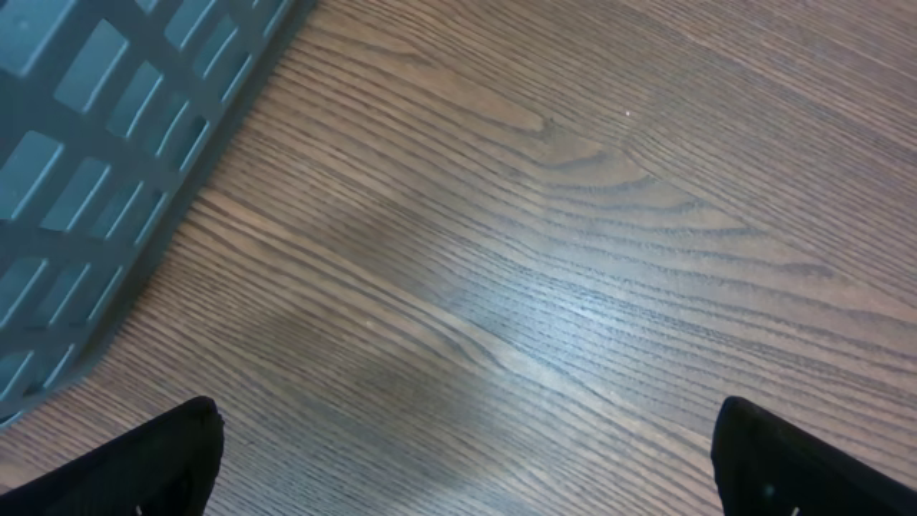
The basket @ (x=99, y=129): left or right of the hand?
The answer is left.
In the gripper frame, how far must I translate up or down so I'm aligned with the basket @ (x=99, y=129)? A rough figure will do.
45 millimeters up relative to the gripper axis.
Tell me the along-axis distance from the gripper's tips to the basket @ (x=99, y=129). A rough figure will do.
The basket @ (x=99, y=129): 76 millimeters.
